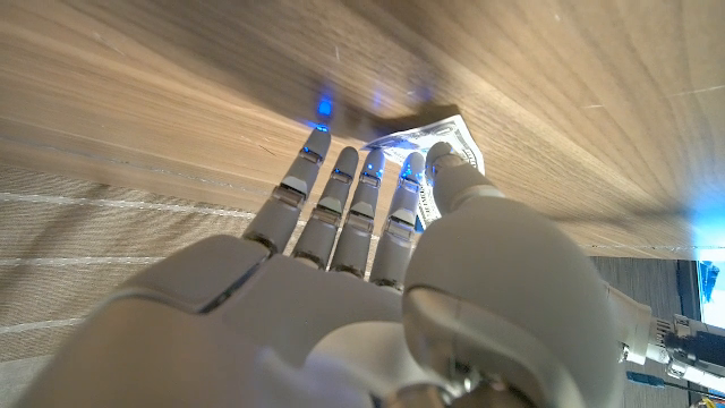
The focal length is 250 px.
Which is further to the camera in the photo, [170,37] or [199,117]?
[199,117]

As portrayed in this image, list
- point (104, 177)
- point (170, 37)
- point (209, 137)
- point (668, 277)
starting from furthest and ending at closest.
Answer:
1. point (668, 277)
2. point (104, 177)
3. point (209, 137)
4. point (170, 37)

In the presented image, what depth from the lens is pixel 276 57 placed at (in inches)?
4.54

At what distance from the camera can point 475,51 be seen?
99 mm

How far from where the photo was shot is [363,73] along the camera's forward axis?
0.12 metres

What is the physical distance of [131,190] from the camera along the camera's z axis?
53.7 centimetres

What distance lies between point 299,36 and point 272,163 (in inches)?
6.85

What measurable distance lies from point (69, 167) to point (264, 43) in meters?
0.51

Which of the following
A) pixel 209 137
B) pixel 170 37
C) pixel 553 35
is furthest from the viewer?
pixel 209 137

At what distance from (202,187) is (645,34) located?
1.667ft

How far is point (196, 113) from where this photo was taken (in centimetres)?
17.8

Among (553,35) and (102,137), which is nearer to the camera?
(553,35)

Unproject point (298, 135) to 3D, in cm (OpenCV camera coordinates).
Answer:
(-5.1, -5.4, 19.1)

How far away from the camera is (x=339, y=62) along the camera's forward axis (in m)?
0.11

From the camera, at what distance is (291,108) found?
15.5cm

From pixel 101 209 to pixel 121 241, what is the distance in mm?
71

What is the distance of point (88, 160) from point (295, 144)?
339mm

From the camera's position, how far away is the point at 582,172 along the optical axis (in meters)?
0.19

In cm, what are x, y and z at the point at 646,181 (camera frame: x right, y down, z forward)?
(21.6, -2.2, 19.6)

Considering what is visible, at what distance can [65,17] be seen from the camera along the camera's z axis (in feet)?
0.36

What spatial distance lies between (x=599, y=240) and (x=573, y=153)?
407 mm

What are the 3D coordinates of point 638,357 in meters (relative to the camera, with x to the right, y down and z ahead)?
(0.294, 0.145, 0.275)

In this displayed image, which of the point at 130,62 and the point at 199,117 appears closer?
the point at 130,62
